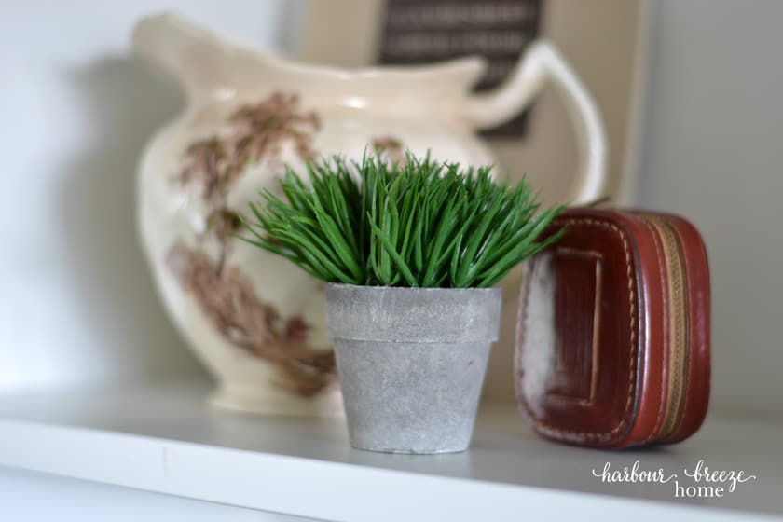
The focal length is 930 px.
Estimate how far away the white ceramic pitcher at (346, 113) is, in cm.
53.8
